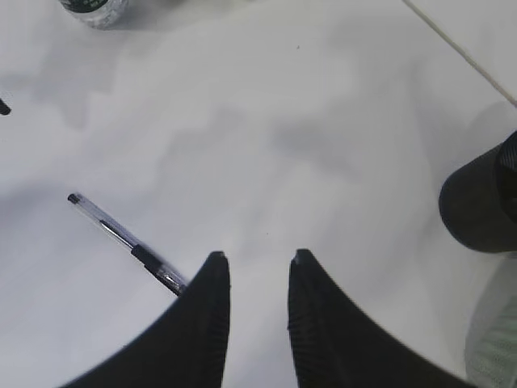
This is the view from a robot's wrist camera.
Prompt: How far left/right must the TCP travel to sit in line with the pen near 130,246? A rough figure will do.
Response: Left by 11 centimetres.

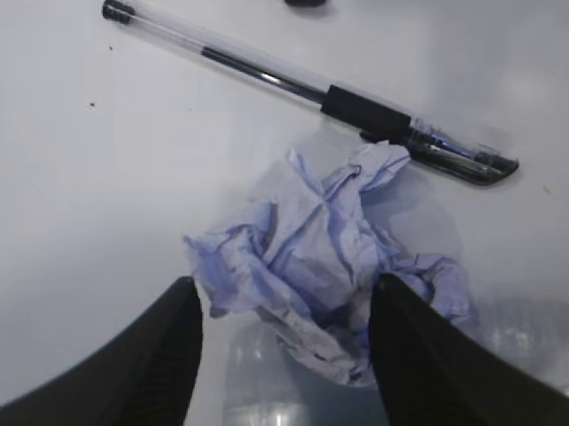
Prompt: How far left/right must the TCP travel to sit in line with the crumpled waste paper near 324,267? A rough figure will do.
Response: Right by 1 centimetre.

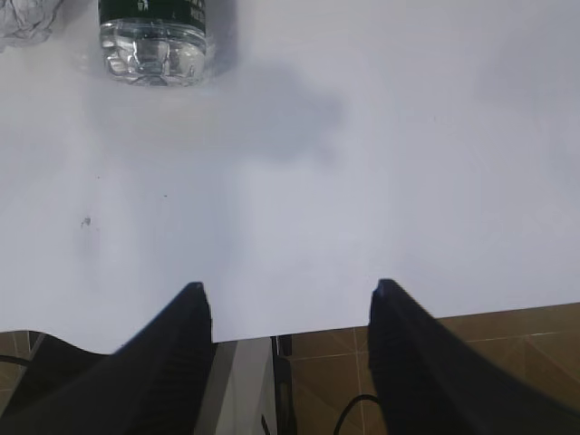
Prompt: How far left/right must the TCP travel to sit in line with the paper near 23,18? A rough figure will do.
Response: Left by 15 centimetres.

